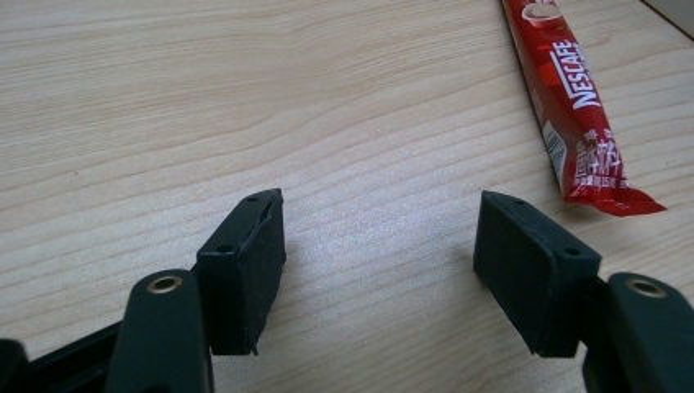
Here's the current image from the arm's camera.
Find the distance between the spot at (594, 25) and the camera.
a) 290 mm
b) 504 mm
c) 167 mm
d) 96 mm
c
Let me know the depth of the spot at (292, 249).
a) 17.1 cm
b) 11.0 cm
b
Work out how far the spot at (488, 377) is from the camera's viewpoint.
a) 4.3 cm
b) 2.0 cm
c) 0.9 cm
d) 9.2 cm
d
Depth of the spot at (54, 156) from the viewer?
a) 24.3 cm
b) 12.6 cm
b
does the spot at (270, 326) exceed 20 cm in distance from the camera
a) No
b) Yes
a
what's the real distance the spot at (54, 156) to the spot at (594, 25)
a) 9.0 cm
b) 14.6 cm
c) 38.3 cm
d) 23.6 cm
d
